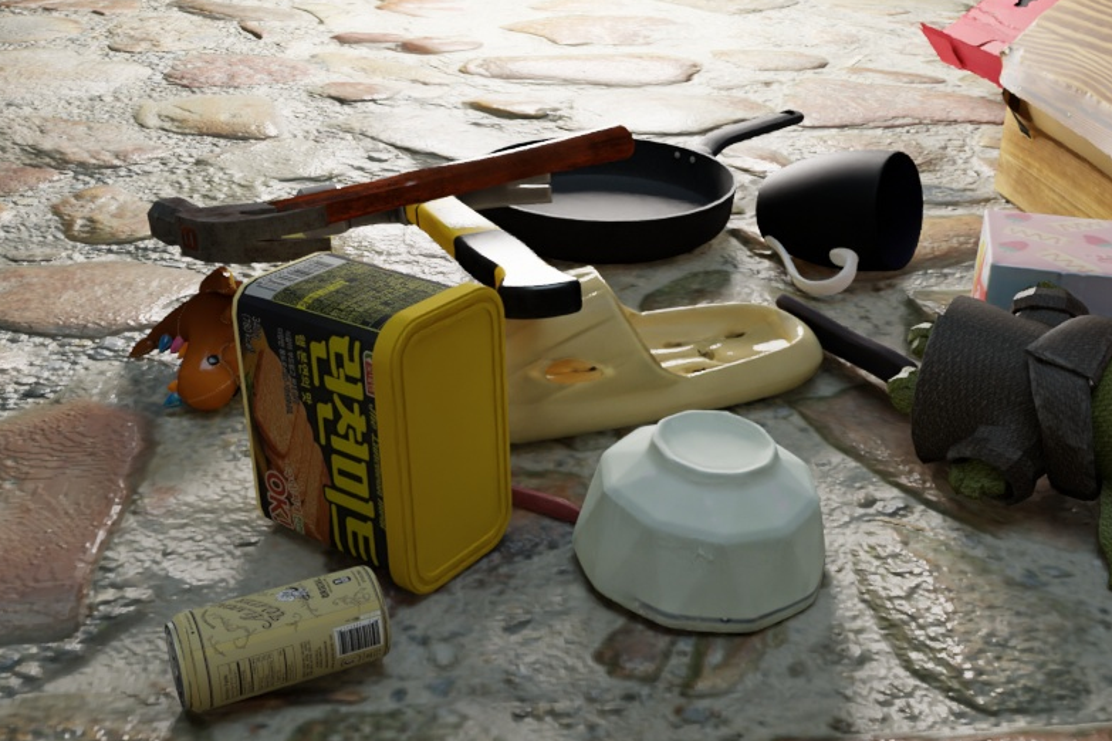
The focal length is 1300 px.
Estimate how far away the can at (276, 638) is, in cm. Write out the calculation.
Opposite edges: (172, 667), (386, 608)
Physical size across the line of sight ≈ 8.7 cm
Size in the image = √((386 - 172)² + (667 - 608)²) = 222 px
Distance = focal length · physical size / size in the image = 1300 · 8.7 / 222 = 50.9 cm
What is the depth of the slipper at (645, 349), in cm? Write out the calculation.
Opposite edges: (507, 393), (821, 347)
Physical size across the line of sight ≈ 17.9 cm
Size in the image = √((821 - 507)² + (393 - 347)²) = 317 px
Distance = focal length · physical size / size in the image = 1300 · 17.9 / 317 = 73.4 cm
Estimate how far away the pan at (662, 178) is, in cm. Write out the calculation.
Opposite edges: (483, 213), (802, 114)
Physical size across the line of sight ≈ 26.8 cm
Size in the image = √((802 - 483)² + (213 - 114)²) = 334 px
Distance = focal length · physical size / size in the image = 1300 · 26.8 / 334 = 104.3 cm
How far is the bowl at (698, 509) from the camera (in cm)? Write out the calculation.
Opposite edges: (575, 523), (823, 523)
Physical size across the line of sight ≈ 11.2 cm
Size in the image = 823 - 575 = 248 px
Distance = focal length · physical size / size in the image = 1300 · 11.2 / 248 = 58.7 cm
